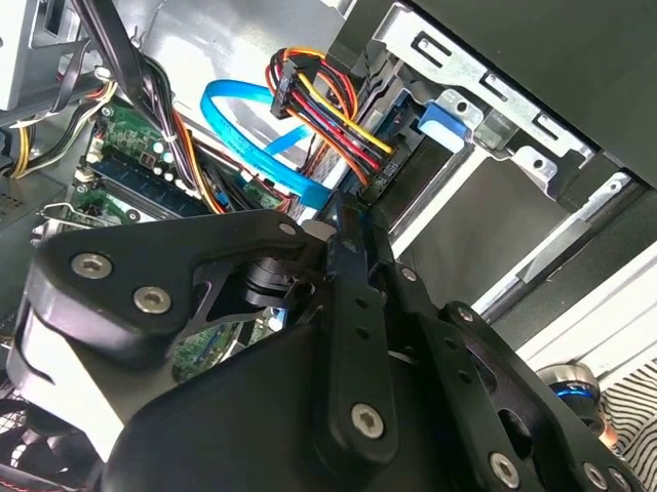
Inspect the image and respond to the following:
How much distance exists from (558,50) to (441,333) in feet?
0.28

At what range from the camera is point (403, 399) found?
0.264 ft

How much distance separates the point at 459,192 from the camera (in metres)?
0.29

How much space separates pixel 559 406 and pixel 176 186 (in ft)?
0.93

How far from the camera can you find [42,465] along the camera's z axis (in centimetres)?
29.8

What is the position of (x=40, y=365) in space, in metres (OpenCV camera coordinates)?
(-0.052, 0.022, 0.073)

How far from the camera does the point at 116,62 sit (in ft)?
0.58

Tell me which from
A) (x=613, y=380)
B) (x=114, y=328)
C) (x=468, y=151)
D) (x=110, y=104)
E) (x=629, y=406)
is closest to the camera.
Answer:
(x=114, y=328)

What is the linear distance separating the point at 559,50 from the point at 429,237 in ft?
0.62

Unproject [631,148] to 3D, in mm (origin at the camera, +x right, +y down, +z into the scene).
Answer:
(95, -30, 126)

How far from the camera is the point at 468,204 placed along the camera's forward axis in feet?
0.87

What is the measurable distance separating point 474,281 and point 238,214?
0.15m

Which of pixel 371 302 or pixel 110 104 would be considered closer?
pixel 371 302

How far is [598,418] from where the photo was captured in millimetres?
379

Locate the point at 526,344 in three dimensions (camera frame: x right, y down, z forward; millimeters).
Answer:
(84, 43, 170)

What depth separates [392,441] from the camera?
0.06m

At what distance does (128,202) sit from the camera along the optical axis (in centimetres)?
31.1

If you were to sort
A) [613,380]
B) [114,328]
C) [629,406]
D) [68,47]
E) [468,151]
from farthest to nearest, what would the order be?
[629,406], [613,380], [68,47], [468,151], [114,328]

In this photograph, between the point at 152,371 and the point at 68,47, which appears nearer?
the point at 152,371

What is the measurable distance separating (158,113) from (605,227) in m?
0.22

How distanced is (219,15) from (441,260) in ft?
0.72

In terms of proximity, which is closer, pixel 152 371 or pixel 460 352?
pixel 152 371

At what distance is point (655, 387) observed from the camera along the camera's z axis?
0.63 meters
